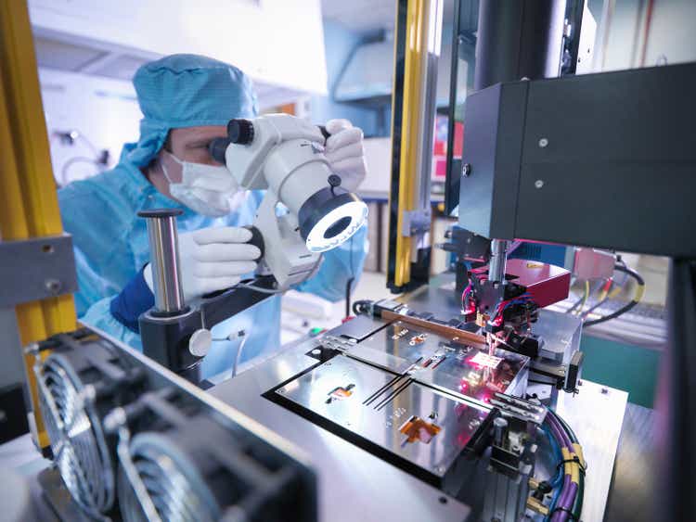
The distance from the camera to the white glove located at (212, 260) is 0.619m.
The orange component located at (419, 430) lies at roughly 0.490m from the camera.
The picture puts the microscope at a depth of 0.638m.
